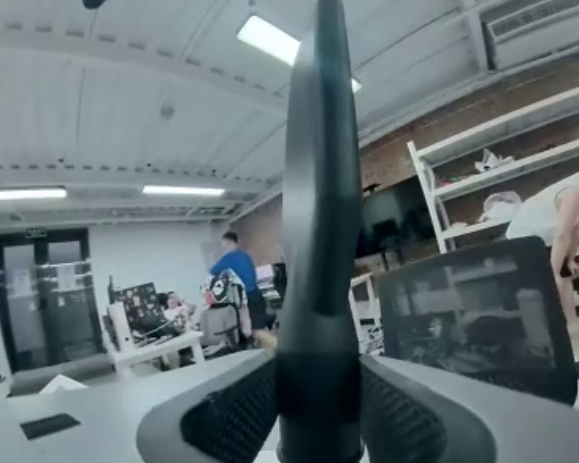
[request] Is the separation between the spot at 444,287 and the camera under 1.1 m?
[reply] Yes
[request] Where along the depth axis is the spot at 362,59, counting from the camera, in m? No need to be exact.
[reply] 2.2
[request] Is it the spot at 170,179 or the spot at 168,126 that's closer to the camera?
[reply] spot at 168,126
